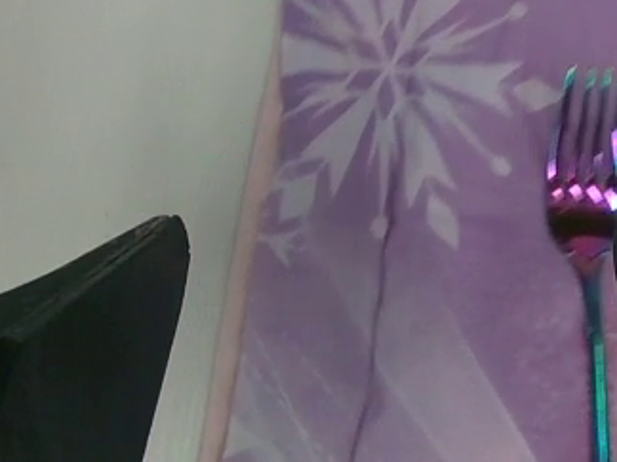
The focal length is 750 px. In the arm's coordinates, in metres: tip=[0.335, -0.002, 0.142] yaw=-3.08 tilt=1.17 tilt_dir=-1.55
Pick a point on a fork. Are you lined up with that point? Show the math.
Fork: pixel (583, 175)
Going straight down, the gripper lands at: (373, 290)
Offset right in the picture ≈ 0.074 m
Offset up in the picture ≈ 0.041 m
Picture right, in the arm's axes = (cos(yaw), sin(yaw)) = (cos(-3.08), sin(-3.08)) = (-0.998, -0.062)
Picture up, in the arm's axes = (-sin(yaw), cos(yaw)) = (0.062, -0.998)
Move = offset right * picture right + offset up * picture up = 0.074 * (-0.998, -0.062) + 0.041 * (0.062, -0.998) = (-0.071, -0.046) m
Target = tip + move = (0.335, -0.002) + (-0.071, -0.046) = (0.264, -0.048) m
Distance to move = sqrt((-0.071)^2 + (-0.046)^2) = 0.085 m
Lined up (within 0.02 m)? 0.085 >= 0.02, so no
